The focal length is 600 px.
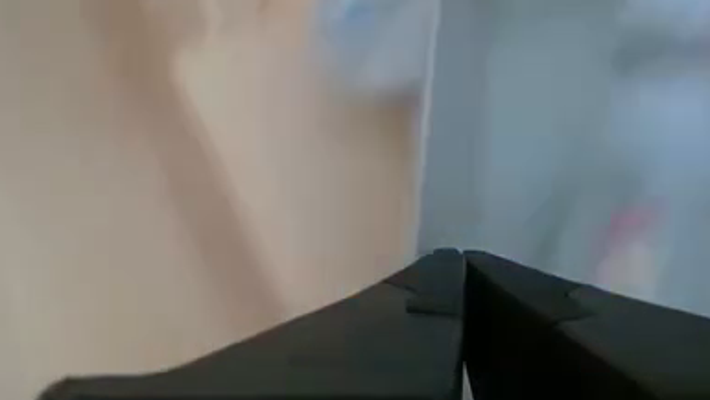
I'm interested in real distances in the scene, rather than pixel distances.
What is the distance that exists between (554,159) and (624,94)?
32 mm

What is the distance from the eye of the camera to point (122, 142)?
159 mm

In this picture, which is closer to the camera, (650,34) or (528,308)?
(528,308)

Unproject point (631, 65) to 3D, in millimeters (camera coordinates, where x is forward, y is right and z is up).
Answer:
(187, 91, 44)

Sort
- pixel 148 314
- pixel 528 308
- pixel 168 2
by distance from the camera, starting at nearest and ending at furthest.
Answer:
pixel 528 308 → pixel 148 314 → pixel 168 2

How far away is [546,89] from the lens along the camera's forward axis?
188 mm

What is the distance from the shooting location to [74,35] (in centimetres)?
16.8

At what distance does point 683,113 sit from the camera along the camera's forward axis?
0.592 ft

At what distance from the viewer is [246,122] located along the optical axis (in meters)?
0.164

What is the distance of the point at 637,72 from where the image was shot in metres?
0.186

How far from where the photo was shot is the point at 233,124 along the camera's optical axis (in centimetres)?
16.4

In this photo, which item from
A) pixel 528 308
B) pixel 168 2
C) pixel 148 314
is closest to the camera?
pixel 528 308

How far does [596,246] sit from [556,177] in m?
0.024

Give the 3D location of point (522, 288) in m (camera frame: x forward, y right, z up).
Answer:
(0.080, 0.023, -0.012)

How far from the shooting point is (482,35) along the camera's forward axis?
188 mm

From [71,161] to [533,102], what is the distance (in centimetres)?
13.5

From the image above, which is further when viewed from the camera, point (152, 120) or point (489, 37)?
point (489, 37)

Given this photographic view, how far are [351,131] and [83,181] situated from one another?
0.071 metres

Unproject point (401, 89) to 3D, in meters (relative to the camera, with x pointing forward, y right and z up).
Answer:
(0.181, 0.014, 0.034)

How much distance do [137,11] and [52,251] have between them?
2.73 inches

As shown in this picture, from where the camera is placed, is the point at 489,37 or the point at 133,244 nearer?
the point at 133,244

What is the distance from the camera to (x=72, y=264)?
0.493 feet
